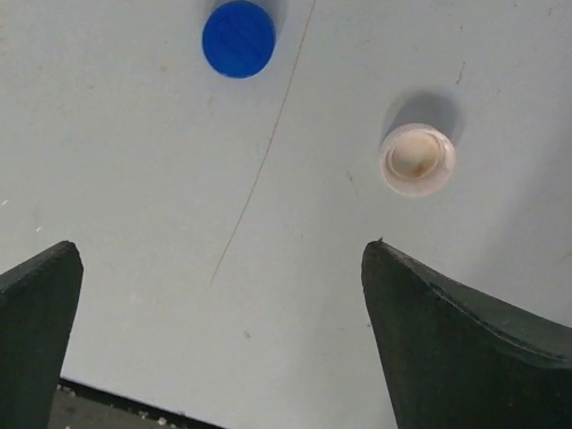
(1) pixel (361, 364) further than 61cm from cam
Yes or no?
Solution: No.
